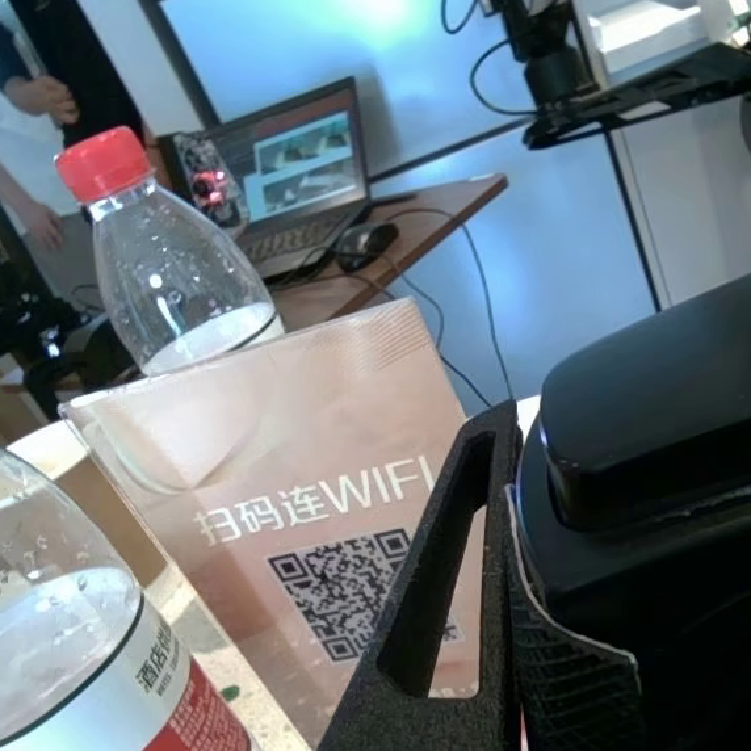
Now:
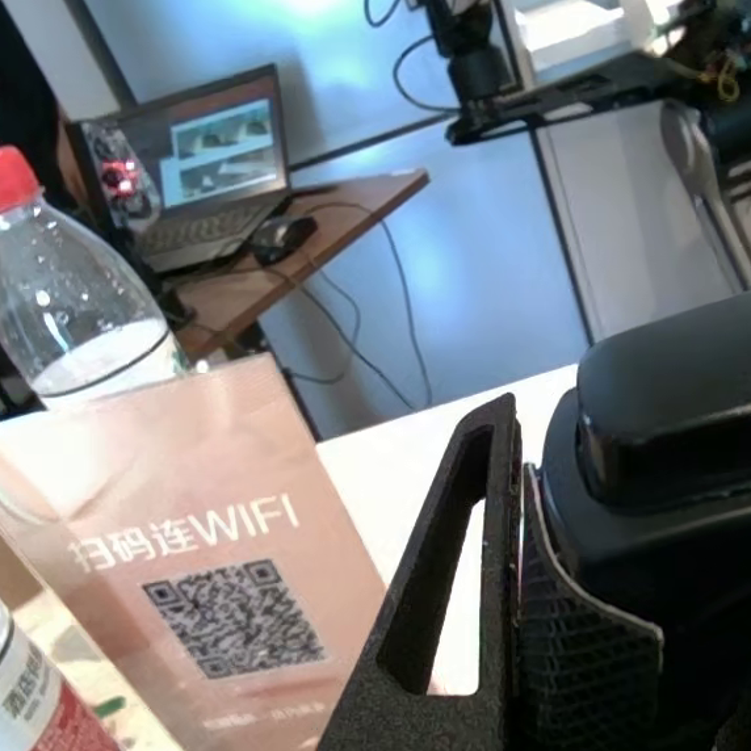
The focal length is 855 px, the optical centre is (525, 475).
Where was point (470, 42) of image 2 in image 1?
[546, 44]
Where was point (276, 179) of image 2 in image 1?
[356, 190]
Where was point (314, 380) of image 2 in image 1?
hidden
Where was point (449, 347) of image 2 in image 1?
[528, 348]
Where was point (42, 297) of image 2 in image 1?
[155, 280]
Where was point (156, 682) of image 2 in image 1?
[281, 663]
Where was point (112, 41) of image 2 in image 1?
[196, 64]
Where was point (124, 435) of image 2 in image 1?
[255, 392]
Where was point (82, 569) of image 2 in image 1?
[207, 541]
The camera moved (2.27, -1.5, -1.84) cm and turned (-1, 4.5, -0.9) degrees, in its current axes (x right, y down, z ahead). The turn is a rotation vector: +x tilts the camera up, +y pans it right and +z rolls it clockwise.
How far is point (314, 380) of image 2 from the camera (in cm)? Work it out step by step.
In image 1: hidden, so can't triangulate
Depth ≈ 174.1 cm
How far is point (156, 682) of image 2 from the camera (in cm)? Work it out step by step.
In image 1: (281, 663)
Lens distortion: small
Corrected for the turn = (281, 663) rotated by (1, -4.5, 0.9) degrees = (205, 648)
Parallax in x = 205 - 156 = 49 px
Pixels from centre = 205 - 525 = -320 px
Depth = (focal length · move right - pixels from centre · move ahead) / parallax = (855 · 2.27 - (-320) · (-1.84)) / 49 = (1940.85 - 588.8) / 49 = 1352.05 / 49 = 27.6 cm
